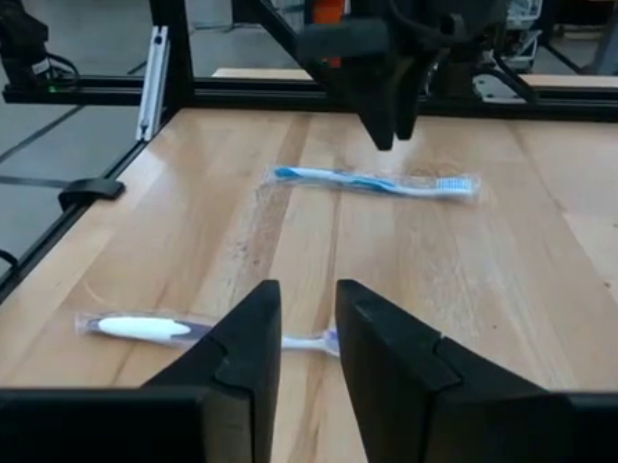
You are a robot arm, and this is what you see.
Gripper needs to go left or right to reach the toothbrush at column 460, row 185?
right
Compute the distance along the gripper's forward axis from the finger tips to the toothbrush at column 460, row 185.
11.6 inches
